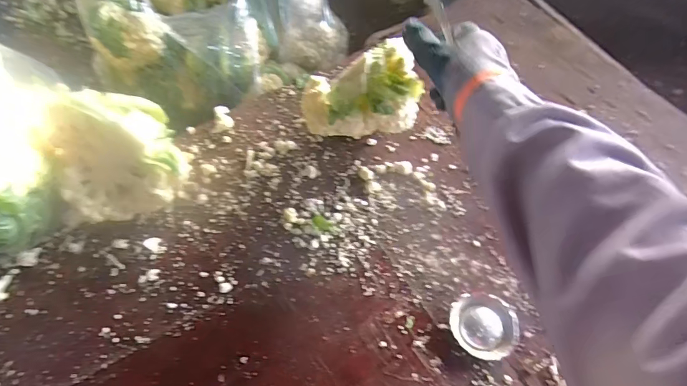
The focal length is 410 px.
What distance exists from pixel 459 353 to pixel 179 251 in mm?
340

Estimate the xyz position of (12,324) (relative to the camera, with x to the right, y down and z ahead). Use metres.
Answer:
(-0.370, 0.147, 0.461)

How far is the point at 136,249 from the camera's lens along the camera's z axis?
0.501 m

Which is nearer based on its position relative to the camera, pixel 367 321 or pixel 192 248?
pixel 367 321

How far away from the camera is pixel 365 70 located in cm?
47.8

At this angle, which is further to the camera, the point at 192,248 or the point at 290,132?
the point at 290,132

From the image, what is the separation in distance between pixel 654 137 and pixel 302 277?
52.5 centimetres

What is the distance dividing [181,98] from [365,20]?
1.987ft

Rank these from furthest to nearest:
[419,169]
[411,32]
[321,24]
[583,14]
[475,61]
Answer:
[583,14] > [321,24] > [419,169] > [411,32] > [475,61]

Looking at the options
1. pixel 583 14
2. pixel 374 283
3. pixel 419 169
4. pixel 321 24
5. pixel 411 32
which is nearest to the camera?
pixel 411 32

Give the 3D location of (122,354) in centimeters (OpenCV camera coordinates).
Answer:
(-23.7, 17.3, 44.2)

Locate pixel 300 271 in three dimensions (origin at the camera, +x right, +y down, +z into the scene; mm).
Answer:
(-50, 92, 481)

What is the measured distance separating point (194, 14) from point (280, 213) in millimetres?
372

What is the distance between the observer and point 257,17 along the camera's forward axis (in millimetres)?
702

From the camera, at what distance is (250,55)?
695mm

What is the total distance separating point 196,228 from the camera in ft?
1.679

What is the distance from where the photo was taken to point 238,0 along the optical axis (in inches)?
25.54

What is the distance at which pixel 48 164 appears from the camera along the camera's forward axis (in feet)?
1.534

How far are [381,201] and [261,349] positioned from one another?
0.224 meters

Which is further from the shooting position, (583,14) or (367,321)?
(583,14)

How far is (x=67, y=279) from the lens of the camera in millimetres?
486

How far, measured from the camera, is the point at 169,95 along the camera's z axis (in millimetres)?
736

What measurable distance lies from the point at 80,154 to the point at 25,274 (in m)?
0.162
